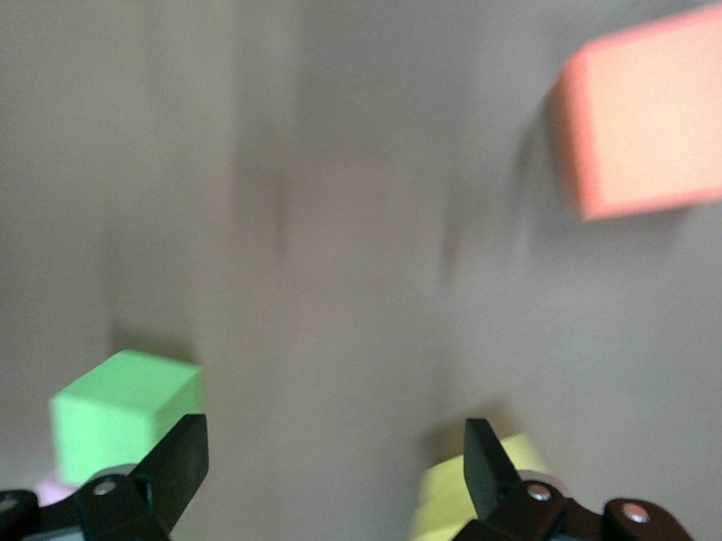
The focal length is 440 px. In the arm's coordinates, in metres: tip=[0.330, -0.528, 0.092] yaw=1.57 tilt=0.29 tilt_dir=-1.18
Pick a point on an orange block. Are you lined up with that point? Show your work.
Orange block: pixel (637, 96)
Spot straight below the gripper: (392, 347)
Error right in the image ~ 0.100 m
Error up in the image ~ 0.123 m
Image right, in the arm's axes = (cos(yaw), sin(yaw)) = (cos(1.57), sin(1.57)) = (0.001, 1.000)
Image up, in the arm's axes = (-sin(yaw), cos(yaw)) = (-1.000, 0.001)
Move = error right * image right + error up * image up = 0.100 * (0.001, 1.000) + 0.123 * (-1.000, 0.001) = (-0.123, 0.100) m
Target = tip + move = (0.330, -0.528) + (-0.123, 0.100) = (0.207, -0.428) m
Distance to move = sqrt((-0.123)**2 + 0.100**2) = 0.159 m
Lined up (within 0.02 m)? 0.159 >= 0.02, so no
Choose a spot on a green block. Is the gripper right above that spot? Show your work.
Green block: pixel (111, 416)
Spot straight below the gripper: (392, 347)
Error right in the image ~ -0.154 m
Error up in the image ~ -0.033 m
Image right, in the arm's axes = (cos(yaw), sin(yaw)) = (cos(1.57), sin(1.57)) = (0.001, 1.000)
Image up, in the arm's axes = (-sin(yaw), cos(yaw)) = (-1.000, 0.001)
Move = error right * image right + error up * image up = -0.154 * (0.001, 1.000) + (-0.033) * (-1.000, 0.001) = (0.033, -0.154) m
Target = tip + move = (0.330, -0.528) + (0.033, -0.154) = (0.363, -0.682) m
Distance to move = sqrt(0.033**2 + (-0.154)**2) = 0.157 m
Lined up (within 0.02 m)? 0.157 >= 0.02, so no
